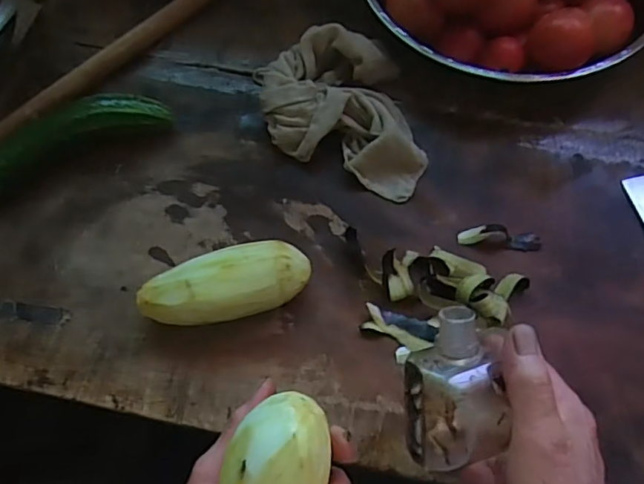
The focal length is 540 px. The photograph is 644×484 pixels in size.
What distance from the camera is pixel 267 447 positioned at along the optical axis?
24.2cm

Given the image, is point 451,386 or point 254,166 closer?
point 451,386

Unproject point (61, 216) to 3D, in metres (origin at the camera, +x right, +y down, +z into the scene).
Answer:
(-0.221, -0.022, 0.457)

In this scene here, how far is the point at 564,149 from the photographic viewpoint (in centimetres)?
47.9

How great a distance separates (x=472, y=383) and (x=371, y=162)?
24.1 centimetres

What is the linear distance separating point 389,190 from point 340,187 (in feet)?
0.139

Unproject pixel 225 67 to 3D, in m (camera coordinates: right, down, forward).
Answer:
(-0.093, -0.170, 0.524)

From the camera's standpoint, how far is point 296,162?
475 millimetres

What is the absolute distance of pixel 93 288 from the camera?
430 mm

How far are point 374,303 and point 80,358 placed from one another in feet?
0.745

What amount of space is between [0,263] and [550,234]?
45.0cm

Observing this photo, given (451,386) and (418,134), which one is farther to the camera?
(418,134)

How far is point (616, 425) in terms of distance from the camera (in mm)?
377

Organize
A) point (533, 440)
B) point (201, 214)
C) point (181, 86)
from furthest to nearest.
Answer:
point (181, 86) > point (201, 214) > point (533, 440)

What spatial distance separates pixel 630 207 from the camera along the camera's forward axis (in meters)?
0.455

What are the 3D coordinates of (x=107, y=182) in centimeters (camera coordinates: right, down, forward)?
(-18.7, -5.1, 46.8)

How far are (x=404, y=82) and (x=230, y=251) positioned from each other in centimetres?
23.4

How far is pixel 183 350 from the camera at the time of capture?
405 mm

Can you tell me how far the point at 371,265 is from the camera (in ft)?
1.428

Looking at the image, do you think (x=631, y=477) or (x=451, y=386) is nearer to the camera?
(x=451, y=386)

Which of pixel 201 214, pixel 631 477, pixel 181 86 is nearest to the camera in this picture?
pixel 631 477

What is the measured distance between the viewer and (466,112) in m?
0.494

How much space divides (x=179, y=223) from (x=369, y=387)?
8.05 inches
